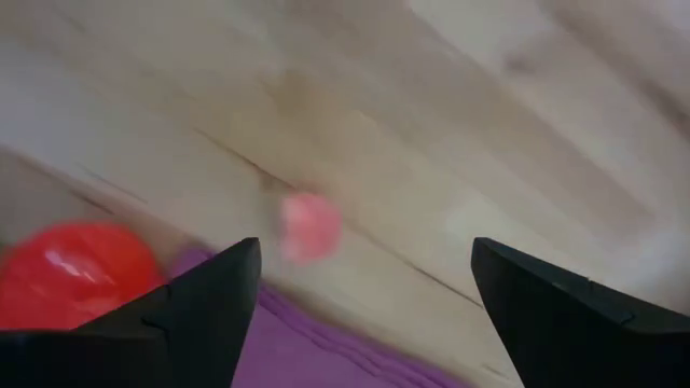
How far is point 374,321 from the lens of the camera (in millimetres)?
188

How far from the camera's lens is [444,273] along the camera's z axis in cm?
18.0

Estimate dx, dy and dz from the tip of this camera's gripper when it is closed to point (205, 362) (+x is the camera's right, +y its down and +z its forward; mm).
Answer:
(-39, 15, -39)

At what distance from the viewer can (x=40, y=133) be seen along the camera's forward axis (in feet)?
0.449

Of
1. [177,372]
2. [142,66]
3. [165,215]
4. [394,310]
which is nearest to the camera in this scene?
[177,372]

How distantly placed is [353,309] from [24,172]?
15.8 cm

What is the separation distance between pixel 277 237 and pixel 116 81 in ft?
0.295

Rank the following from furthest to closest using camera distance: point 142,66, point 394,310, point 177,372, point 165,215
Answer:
point 394,310
point 165,215
point 142,66
point 177,372

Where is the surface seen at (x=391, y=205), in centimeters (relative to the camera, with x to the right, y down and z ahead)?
(2.2, 0.5, 16.2)

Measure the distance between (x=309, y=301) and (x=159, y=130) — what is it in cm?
10.6

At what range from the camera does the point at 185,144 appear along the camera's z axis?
143mm

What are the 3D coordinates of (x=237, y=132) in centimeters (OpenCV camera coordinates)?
(-4.4, -2.6, 14.3)

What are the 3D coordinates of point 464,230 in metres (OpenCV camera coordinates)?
(0.058, 0.017, 0.171)

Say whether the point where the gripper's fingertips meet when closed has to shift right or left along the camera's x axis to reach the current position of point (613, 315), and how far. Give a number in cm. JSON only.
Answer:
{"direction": "right", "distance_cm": 3.7}

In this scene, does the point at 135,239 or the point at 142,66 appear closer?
the point at 142,66

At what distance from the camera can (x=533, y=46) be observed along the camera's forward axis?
0.139 metres

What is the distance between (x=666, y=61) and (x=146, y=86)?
21.3cm

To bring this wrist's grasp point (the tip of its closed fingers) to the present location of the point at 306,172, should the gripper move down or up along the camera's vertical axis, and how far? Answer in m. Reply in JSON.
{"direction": "up", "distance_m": 0.028}

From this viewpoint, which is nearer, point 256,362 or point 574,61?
point 574,61

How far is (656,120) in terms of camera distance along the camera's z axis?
6.14 inches

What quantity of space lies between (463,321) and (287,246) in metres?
0.109

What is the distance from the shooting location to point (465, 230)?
0.171 m

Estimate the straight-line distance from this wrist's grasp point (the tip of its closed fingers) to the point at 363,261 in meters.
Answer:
0.065

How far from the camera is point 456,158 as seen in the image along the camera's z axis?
0.155 metres

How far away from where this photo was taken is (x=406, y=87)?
0.465ft

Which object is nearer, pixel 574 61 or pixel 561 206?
pixel 574 61

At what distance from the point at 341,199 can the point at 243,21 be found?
81 mm
